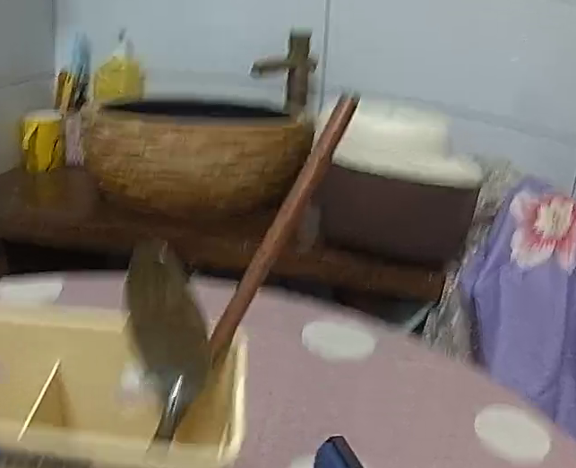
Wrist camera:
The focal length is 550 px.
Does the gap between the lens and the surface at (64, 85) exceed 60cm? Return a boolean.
true
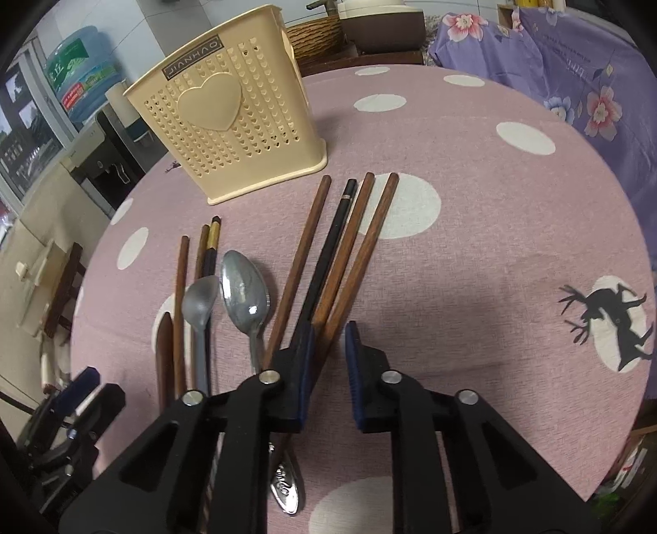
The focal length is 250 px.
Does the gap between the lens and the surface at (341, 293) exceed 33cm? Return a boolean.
false
